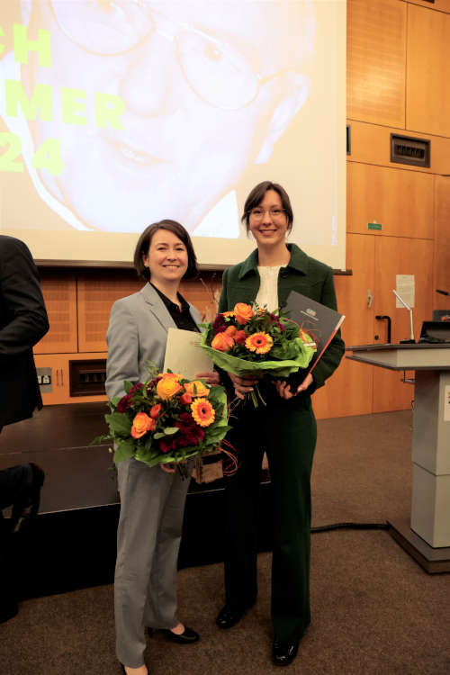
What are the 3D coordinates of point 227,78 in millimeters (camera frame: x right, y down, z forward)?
(20, -2293, 3553)

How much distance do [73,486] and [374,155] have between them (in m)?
4.52

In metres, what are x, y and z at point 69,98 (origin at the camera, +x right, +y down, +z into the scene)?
(-1.23, -1.89, 3.18)

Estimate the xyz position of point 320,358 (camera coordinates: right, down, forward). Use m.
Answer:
(0.32, 0.07, 1.36)

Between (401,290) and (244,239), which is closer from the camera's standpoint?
(244,239)

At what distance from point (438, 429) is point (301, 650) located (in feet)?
3.57

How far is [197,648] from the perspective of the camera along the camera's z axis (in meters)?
1.42

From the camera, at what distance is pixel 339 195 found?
4.11 metres

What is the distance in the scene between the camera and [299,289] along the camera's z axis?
55.1 inches

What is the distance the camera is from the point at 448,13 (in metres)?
4.77

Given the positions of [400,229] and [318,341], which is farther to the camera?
[400,229]

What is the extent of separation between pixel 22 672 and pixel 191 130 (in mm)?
3663

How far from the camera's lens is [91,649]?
1426 millimetres

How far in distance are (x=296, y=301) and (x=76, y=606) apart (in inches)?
59.8

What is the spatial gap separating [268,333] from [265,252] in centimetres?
49

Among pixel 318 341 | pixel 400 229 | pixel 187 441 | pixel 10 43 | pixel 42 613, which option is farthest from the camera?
pixel 400 229

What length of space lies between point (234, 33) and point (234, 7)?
0.22 m

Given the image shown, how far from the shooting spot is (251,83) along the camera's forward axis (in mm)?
3637

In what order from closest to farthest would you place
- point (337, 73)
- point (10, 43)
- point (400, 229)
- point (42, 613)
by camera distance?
point (42, 613) → point (10, 43) → point (337, 73) → point (400, 229)

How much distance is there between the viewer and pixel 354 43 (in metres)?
4.36

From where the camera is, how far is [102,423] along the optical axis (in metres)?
2.87

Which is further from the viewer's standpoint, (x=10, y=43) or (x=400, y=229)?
(x=400, y=229)

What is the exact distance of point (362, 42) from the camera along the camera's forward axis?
14.4 ft
